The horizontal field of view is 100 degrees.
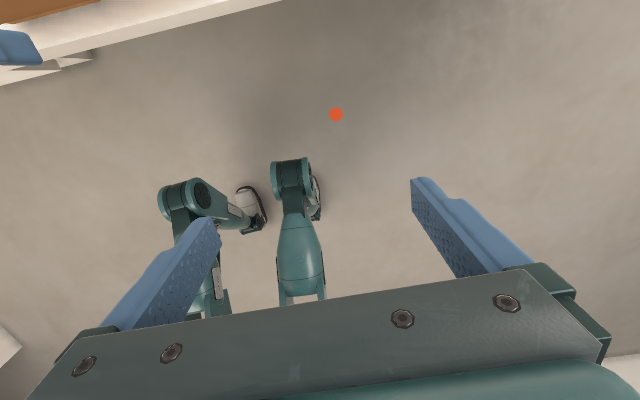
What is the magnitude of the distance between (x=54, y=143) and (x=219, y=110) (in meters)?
0.671

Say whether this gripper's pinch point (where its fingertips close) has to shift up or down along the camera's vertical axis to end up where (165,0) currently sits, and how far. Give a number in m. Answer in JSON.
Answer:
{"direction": "up", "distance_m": 0.221}

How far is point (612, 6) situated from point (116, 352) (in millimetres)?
1447

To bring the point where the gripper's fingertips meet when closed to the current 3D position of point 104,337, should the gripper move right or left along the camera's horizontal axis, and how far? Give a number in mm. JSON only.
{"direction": "left", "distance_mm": 49}

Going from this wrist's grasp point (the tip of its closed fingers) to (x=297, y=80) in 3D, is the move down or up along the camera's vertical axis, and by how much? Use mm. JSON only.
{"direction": "up", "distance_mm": 433}

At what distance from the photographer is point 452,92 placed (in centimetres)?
98.9

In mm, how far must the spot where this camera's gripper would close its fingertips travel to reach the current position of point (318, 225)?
1083

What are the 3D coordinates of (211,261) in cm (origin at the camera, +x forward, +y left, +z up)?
(14.3, 5.7, -3.2)

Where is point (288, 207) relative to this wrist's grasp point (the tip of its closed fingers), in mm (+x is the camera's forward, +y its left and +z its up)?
(503, 71, -11)

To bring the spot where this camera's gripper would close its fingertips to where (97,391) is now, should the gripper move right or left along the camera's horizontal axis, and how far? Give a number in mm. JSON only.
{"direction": "left", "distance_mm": 40}

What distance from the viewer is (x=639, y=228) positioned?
125.3 centimetres

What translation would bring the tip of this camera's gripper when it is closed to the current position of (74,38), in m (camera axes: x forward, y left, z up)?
(0.153, 0.271, 0.189)

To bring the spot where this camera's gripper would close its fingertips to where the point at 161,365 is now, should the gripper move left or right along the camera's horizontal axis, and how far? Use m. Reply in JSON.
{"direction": "left", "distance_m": 0.028}

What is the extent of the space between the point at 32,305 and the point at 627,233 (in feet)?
9.761

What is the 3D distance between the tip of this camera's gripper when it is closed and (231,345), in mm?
98

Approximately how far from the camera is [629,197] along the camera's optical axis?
1.183 metres

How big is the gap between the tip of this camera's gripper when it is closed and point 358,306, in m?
0.094

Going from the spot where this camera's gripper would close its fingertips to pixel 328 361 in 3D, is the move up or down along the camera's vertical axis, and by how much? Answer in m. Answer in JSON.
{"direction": "down", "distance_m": 0.023}

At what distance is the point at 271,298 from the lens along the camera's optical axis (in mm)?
1422

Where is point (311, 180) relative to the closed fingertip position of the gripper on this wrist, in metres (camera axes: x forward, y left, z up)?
(0.531, 0.017, 0.056)
